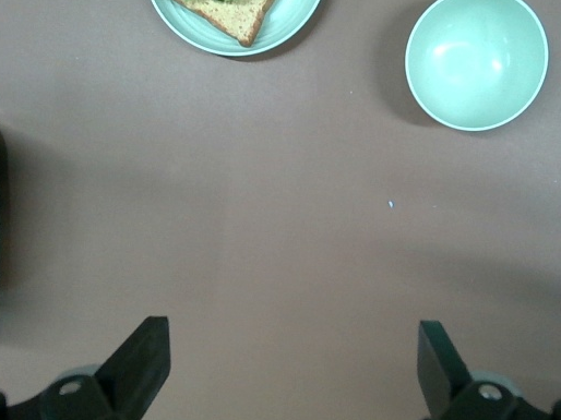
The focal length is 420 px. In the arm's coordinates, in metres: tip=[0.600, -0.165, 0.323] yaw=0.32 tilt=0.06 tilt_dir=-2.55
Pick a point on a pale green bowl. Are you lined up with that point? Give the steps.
Pale green bowl: at (476, 54)
Going straight down, the gripper lands at: (330, 207)
Offset right in the image ~ 0.158 m
Offset up in the image ~ 0.166 m
Image right, in the arm's axes = (cos(yaw), sin(yaw)) = (cos(0.32), sin(0.32)) = (0.949, 0.315)
Image up, in the arm's axes = (-sin(yaw), cos(yaw)) = (-0.315, 0.949)
Move = offset right * image right + offset up * image up = 0.158 * (0.949, 0.315) + 0.166 * (-0.315, 0.949) = (0.098, 0.207) m
Goal = tip + move = (0.600, -0.165) + (0.098, 0.207) = (0.698, 0.042) m
Distance to move = sqrt(0.098**2 + 0.207**2) = 0.229 m
Lined up (within 0.02 m)? 0.229 >= 0.02, so no
